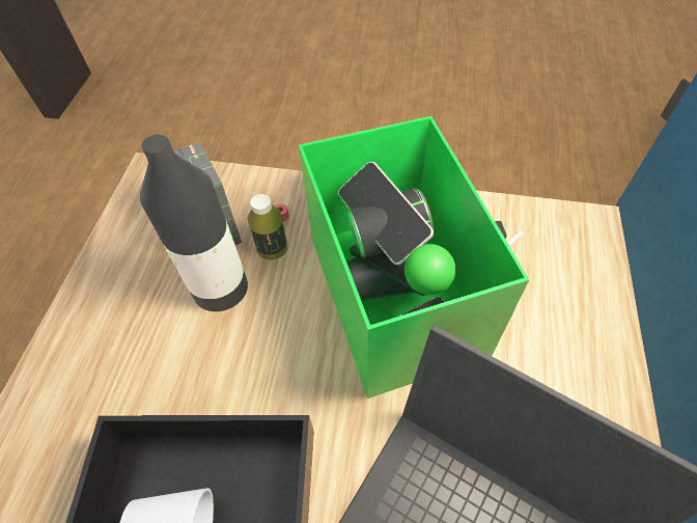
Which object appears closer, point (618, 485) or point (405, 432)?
point (618, 485)

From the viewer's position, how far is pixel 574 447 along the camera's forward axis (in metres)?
0.552

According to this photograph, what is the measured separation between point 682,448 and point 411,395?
1.173ft

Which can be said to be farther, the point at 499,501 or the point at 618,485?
the point at 499,501

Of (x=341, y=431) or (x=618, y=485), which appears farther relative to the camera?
(x=341, y=431)

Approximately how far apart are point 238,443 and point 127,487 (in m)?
0.143

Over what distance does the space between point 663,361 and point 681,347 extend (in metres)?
0.052

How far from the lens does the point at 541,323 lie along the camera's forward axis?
0.798 metres

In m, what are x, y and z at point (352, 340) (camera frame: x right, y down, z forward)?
(0.006, 0.112, 0.732)

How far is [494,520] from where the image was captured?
633mm

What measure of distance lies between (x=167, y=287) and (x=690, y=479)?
75.1cm

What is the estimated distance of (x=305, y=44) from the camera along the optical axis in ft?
8.524

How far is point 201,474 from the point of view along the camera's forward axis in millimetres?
691

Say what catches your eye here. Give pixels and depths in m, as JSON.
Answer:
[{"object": "phone", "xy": [397, 209], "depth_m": 0.708}, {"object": "ball", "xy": [429, 269], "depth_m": 0.635}, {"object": "bottle", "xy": [267, 228], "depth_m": 0.814}]

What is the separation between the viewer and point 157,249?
0.901 m

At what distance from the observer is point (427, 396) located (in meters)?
0.651

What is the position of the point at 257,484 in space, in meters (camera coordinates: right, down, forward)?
(-0.116, 0.288, 0.681)

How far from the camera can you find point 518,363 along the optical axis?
76.2cm
